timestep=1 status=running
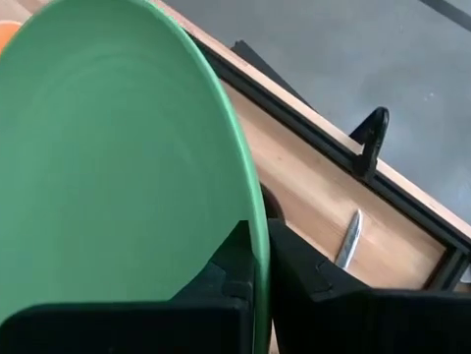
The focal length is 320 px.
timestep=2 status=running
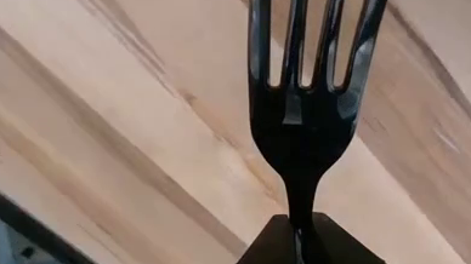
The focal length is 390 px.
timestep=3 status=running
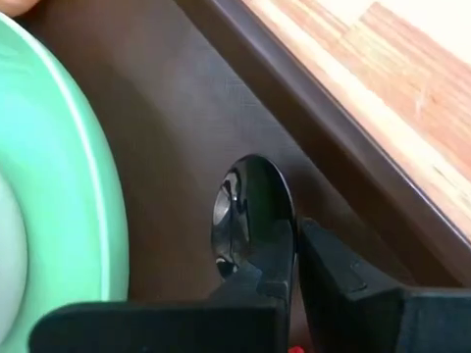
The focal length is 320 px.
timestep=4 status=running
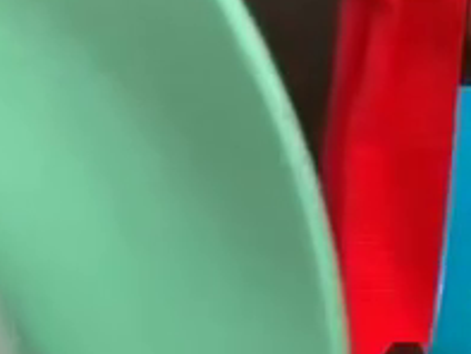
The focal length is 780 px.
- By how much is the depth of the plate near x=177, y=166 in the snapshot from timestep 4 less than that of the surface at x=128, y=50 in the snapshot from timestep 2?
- 0.032 meters.
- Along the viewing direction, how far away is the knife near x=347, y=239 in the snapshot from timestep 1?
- 0.415 meters.
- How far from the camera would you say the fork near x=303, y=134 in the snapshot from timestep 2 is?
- 0.093 meters.
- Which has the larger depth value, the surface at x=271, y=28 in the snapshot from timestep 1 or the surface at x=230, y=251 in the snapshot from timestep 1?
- The surface at x=271, y=28 in the snapshot from timestep 1.
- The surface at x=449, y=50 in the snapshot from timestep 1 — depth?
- 1.477 meters.
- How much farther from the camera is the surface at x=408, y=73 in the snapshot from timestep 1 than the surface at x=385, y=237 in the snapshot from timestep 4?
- 1.296 meters.
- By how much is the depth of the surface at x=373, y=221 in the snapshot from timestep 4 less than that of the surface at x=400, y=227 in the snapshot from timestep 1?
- 0.283 meters.
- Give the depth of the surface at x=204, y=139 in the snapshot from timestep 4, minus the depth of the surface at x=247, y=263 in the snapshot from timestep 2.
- 0.074 meters.
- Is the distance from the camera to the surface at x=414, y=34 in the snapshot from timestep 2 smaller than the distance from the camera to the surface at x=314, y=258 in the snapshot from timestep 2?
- No.
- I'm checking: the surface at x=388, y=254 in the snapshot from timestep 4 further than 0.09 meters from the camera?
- Yes.
